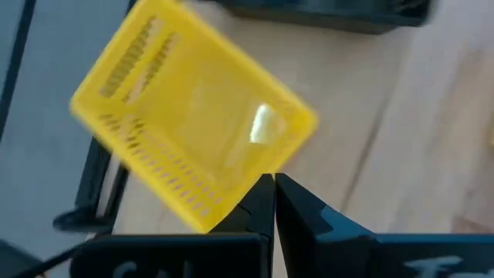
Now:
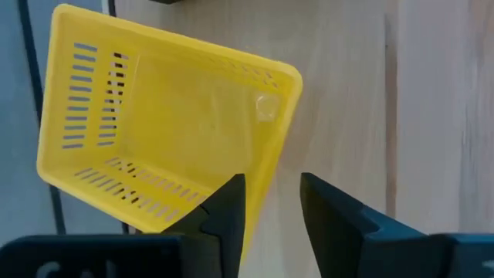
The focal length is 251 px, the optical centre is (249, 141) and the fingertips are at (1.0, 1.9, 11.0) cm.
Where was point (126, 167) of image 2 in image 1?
[138, 126]
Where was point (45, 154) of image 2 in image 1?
[83, 93]
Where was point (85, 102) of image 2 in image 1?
[134, 60]
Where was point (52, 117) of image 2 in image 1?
[105, 64]
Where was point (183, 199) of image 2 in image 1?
[176, 166]
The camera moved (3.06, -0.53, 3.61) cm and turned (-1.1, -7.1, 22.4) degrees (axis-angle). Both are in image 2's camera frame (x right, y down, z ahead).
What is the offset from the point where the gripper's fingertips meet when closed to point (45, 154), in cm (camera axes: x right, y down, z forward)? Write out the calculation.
In image 1: (83, 93)
Lens distortion: small
Without the rotation = (83, 93) rotated by (1.1, 7.1, -22.4) degrees = (118, 148)
Disparity in x = 118 - 45 = 73 px
Pixels from centre = 118 - 249 = -131 px
Depth = (focal length · move right - pixels from centre · move ahead) / disparity = (251 · 3.06 - (-131) · 3.61) / 73 = (768.06 - (-472.91)) / 73 = 1240.97 / 73 = 17.0 cm
Right of the camera ≈ -14.0 cm
Down from the camera ≈ 0.9 cm
From the fingertips = (right, down, depth) - fingertips = (-14.0, 0.9, 17.0) - (1.0, 1.9, 11.0) = (-15.0, -1.0, 6.0) cm
Would the fingertips close on that exact spot? no
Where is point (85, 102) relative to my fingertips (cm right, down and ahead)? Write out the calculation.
In image 1: (134, 60)
Lens distortion: small
Without the rotation = (134, 60) rotated by (1.1, 7.1, -22.4) degrees = (147, 101)
Disparity in x = 147 - 85 = 62 px
Pixels from centre = 147 - 249 = -102 px
Depth = (focal length · move right - pixels from centre · move ahead) / disparity = (251 · 3.06 - (-102) · 3.61) / 62 = (768.06 - (-368.22)) / 62 = 1136.28 / 62 = 18.3 cm
Right of the camera ≈ -12.1 cm
Down from the camera ≈ -2.9 cm
From the fingertips = (right, down, depth) - fingertips = (-12.1, -2.9, 18.3) - (1.0, 1.9, 11.0) = (-13.1, -4.8, 7.3) cm
Would the fingertips close on that exact spot? no
